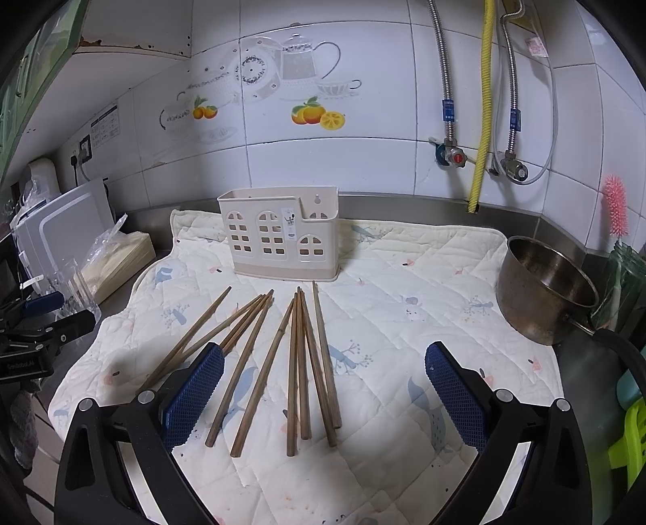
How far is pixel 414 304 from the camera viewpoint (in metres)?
0.349

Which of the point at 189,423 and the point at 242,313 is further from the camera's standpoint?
the point at 242,313

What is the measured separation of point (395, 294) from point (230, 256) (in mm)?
332

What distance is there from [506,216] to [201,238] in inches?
26.29

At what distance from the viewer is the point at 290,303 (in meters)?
0.360

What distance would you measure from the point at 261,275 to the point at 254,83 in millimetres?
381

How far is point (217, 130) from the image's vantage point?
0.428 meters

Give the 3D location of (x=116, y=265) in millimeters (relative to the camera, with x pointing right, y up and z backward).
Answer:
(-475, 20, -426)

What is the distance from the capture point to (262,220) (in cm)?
36.8

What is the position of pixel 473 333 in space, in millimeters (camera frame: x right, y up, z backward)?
(205, -80, -286)

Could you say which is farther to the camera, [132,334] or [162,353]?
[132,334]

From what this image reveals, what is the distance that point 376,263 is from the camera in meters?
0.451

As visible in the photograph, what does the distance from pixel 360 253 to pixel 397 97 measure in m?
0.308

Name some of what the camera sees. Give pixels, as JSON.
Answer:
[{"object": "steel pot", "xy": [545, 287]}]

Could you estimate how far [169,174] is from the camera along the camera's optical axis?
0.496 m

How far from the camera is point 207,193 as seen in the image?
513 millimetres

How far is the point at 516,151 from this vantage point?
0.318m

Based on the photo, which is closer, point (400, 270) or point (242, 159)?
point (400, 270)
